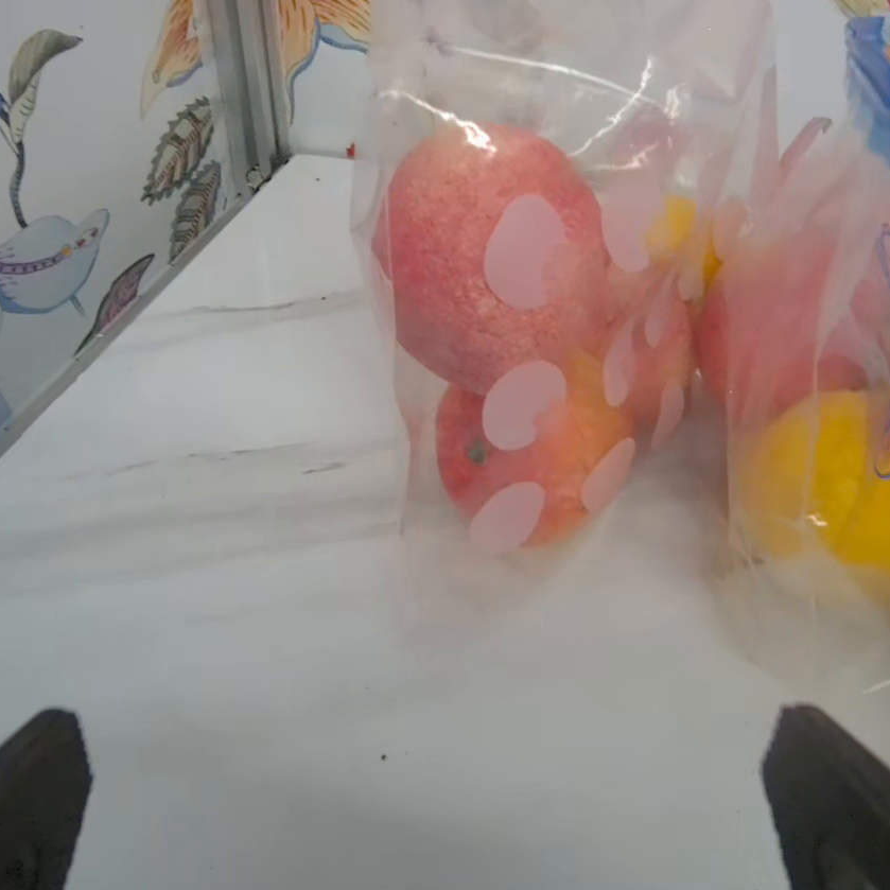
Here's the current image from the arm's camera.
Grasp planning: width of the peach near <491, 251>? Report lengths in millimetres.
54

